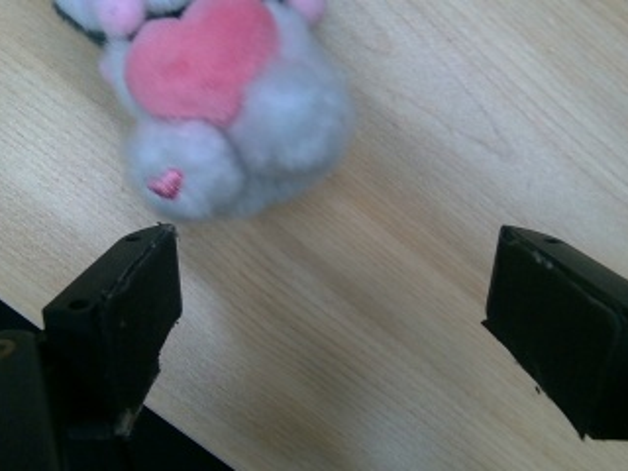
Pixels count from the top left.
Please give distance of pixel x=548, y=81 from pixel x=456, y=205. Measure in inches. Just the number. 1.9
Please give distance of pixel x=83, y=207 from pixel x=534, y=428. Measure in inches. Just the number. 6.4
Please give distance of pixel x=517, y=289 from pixel x=177, y=195. Measure in inches. Just the number. 2.8
What is the distance between the camera and pixel x=456, y=205 in inches? Just the number. 5.3
What's the distance to pixel x=177, y=195 from the camera position in inches? Just the number. 3.2
How far does pixel x=548, y=81 lie from the point of view of this shot in inches? Just the number. 5.2
